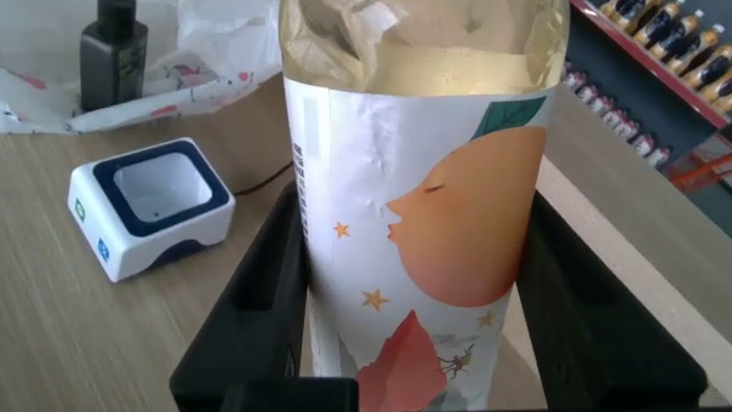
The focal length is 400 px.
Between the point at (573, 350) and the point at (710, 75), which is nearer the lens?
The point at (573, 350) sits closer.

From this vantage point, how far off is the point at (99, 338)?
Roughly 320 mm from the viewpoint.

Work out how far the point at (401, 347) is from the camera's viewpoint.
About 100 mm from the camera.

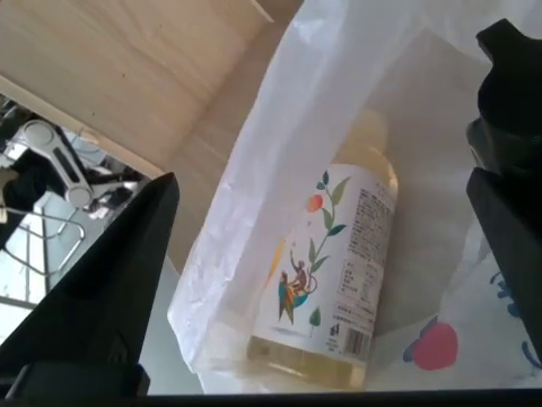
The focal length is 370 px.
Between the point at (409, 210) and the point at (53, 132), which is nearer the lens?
The point at (409, 210) sits closer.

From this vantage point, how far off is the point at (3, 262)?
Roughly 2907 mm from the viewpoint.

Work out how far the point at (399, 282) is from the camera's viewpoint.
About 221 mm from the camera.

